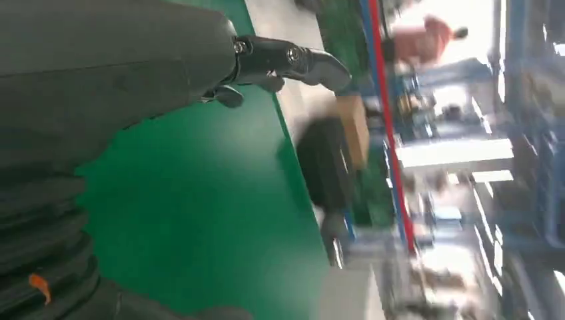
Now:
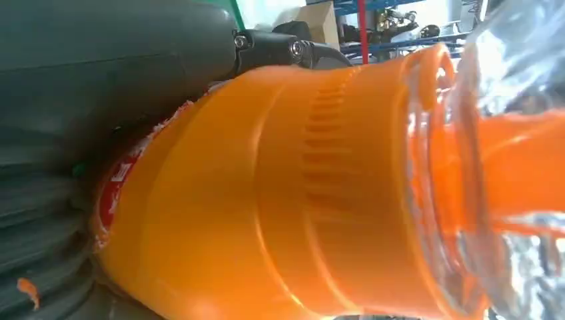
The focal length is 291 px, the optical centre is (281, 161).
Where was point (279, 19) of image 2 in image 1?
[312, 111]
